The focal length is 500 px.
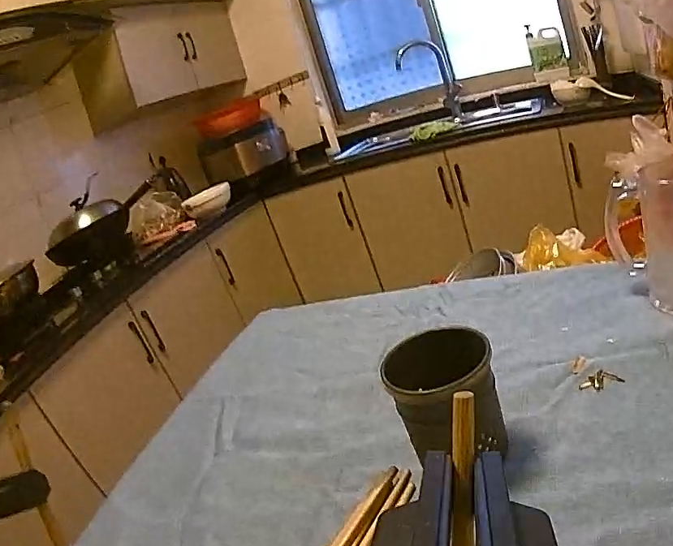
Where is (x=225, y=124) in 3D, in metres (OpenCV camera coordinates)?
(-0.514, -0.657, 2.124)

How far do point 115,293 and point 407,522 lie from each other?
52.78 inches

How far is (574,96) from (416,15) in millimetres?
956

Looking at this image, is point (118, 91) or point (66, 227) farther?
point (118, 91)

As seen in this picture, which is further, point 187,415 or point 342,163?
point 342,163

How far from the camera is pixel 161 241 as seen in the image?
1605 mm

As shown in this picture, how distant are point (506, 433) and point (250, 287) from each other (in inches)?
57.59

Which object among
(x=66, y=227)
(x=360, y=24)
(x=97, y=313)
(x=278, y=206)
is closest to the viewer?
(x=97, y=313)

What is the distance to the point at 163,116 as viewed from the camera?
2.153 metres

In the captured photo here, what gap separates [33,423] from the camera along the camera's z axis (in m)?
0.962

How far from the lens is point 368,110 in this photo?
2246mm

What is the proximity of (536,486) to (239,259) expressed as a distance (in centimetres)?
150.6

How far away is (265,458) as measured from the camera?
47.4cm

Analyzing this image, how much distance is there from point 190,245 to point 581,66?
1601mm

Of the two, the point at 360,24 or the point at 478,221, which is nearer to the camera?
the point at 478,221

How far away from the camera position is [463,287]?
65.4cm

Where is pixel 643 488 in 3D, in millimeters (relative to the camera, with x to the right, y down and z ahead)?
(207, 148, 272)

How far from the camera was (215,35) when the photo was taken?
6.853ft

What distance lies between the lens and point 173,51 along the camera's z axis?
1.857 meters

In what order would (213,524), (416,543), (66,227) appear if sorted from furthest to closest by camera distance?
(66,227) → (213,524) → (416,543)

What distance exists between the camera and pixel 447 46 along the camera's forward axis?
6.533ft

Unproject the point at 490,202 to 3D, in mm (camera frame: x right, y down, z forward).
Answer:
(486, -234, 1544)

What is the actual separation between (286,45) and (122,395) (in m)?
1.675
